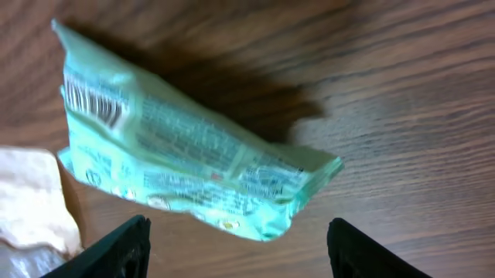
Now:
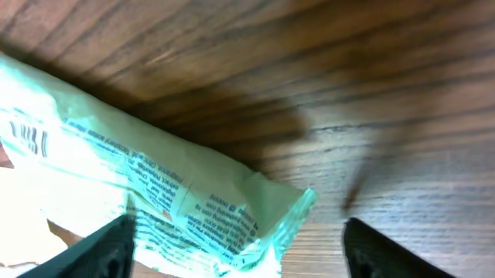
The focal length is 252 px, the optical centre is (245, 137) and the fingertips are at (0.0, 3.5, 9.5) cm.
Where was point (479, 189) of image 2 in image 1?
[434, 119]
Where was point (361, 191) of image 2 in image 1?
[352, 132]
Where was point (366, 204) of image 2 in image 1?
[356, 142]
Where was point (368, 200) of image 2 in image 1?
[357, 138]
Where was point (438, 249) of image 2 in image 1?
[408, 175]
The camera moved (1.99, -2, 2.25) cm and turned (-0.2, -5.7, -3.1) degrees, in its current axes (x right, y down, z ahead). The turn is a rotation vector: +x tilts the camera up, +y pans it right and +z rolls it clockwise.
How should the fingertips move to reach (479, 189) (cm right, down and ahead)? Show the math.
Same point in image 1: (434, 119)
Lens distortion: small
Corrected for the turn = (434, 119) rotated by (0.2, 5.7, 3.1) degrees = (477, 128)
Shift in y = 128 - 189 = -61 px
Pixels from centre = 128 - 137 = -9 px
Depth = (focal length * move down - pixels from centre * move ahead) / shift = (252 * (-2) - (-9) * 2.25) / (-61) = (-504 - (-20.25)) / (-61) = -483.75 / (-61) = 7.9 cm
Right of the camera = (x - centre x) * depth / focal length = (479 - 245) * 7.9 / 252 = 7.3 cm
Down from the camera = (y - centre y) * depth / focal length = (189 - 137) * 7.9 / 252 = 1.6 cm
Offset = (right, down, depth) - fingertips = (7.3, 1.6, 7.9) - (0.0, 3.5, 9.5) = (7.3, -1.9, -1.6) cm
Between the fingers? no
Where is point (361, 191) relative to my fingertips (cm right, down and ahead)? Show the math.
Same point in image 1: (352, 132)
Lens distortion: small
Corrected for the turn = (352, 132) rotated by (0.2, 5.7, 3.1) degrees = (383, 138)
Shift in y = 138 - 191 = -53 px
Pixels from centre = 138 - 137 = 1 px
Depth = (focal length * move down - pixels from centre * move ahead) / shift = (252 * (-2) - 1 * 2.25) / (-53) = (-504 - 2.25) / (-53) = -506.25 / (-53) = 9.6 cm
Right of the camera = (x - centre x) * depth / focal length = (361 - 245) * 9.6 / 252 = 4.4 cm
Down from the camera = (y - centre y) * depth / focal length = (191 - 137) * 9.6 / 252 = 2.1 cm
Offset = (right, down, depth) - fingertips = (4.4, 2.1, 9.6) - (0.0, 3.5, 9.5) = (4.4, -1.4, 0.1) cm
Between the fingers? maybe
